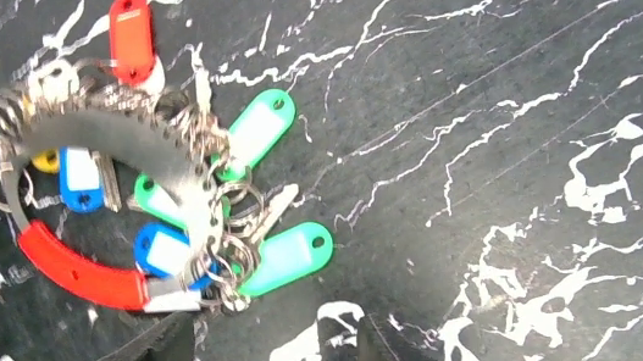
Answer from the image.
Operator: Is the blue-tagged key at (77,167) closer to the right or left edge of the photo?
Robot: left
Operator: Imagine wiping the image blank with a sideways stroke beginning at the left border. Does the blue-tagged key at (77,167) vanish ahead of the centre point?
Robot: yes
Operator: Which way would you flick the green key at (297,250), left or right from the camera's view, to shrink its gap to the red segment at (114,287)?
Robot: left
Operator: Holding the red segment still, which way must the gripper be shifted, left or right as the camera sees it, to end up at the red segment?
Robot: left
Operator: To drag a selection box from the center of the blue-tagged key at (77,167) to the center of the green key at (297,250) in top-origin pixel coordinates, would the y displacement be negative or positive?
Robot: positive
